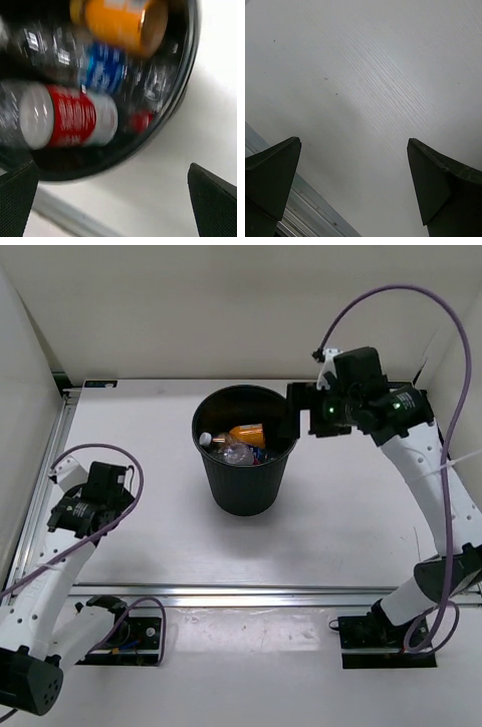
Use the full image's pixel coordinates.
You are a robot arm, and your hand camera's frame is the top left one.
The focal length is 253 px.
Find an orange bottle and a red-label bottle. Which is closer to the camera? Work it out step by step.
Orange bottle: at (120, 15), depth: about 27.4 cm
Red-label bottle: at (55, 114), depth: about 22.7 cm
Comparison: 22.7 < 27.4
Closer to the camera: red-label bottle
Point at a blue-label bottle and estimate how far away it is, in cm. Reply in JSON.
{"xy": [103, 67], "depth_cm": 28.9}
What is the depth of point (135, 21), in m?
0.266
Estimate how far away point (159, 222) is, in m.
0.461
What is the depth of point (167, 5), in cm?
28.3
